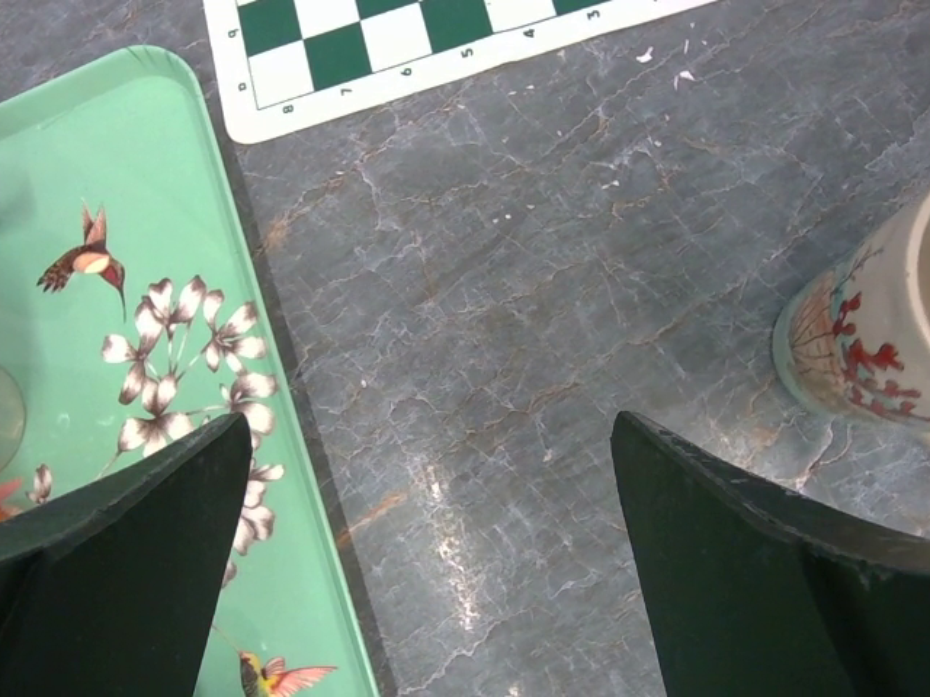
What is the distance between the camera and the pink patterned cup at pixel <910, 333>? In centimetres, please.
The distance between the lens and the pink patterned cup at pixel <910, 333> is 18.4 cm.

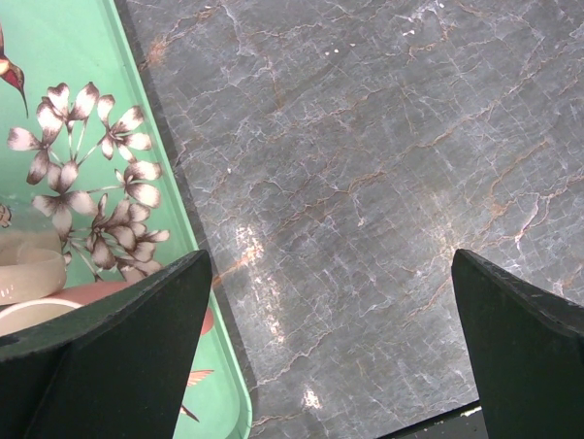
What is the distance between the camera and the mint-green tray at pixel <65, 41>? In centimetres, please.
The distance between the lens and the mint-green tray at pixel <65, 41> is 30.6 cm.

